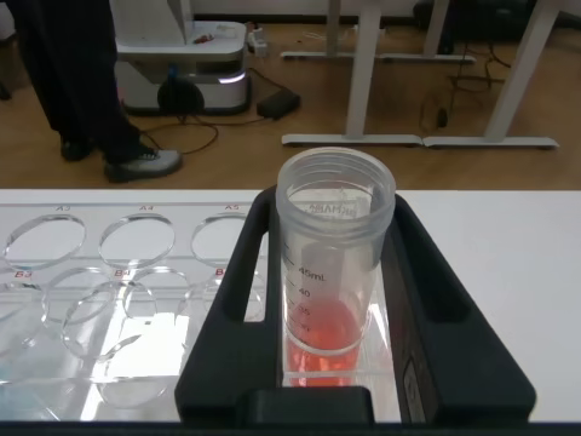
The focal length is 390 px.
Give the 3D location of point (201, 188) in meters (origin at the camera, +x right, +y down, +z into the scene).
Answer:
(-0.319, -0.107, 1.412)

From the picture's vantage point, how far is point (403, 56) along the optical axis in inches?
92.64

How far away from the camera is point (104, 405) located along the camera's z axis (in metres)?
0.173

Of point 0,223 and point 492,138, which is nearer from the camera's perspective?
point 0,223

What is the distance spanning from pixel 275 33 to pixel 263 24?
21.5cm

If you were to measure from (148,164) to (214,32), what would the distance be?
0.780m

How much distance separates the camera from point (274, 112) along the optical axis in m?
1.751

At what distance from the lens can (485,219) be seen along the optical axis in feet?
0.873

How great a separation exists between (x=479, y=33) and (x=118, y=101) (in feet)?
7.969

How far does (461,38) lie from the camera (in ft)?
8.584

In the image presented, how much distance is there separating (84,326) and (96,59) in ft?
3.859

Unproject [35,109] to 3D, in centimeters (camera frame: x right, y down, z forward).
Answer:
(-118.3, -50.3, 181.6)

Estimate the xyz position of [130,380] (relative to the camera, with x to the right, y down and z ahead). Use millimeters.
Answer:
(-73, 74, 177)

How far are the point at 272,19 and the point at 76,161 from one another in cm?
197.5

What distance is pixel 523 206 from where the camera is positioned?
0.276 metres

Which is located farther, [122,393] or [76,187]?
[76,187]

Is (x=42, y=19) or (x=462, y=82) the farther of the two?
(x=462, y=82)

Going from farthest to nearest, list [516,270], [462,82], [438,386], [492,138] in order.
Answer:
[462,82], [492,138], [516,270], [438,386]

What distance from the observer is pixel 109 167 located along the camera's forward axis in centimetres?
138.4

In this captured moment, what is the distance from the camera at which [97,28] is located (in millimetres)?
1109

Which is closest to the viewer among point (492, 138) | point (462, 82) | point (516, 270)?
point (516, 270)

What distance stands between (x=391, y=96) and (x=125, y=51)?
1.257 metres

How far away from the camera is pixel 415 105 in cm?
191.4
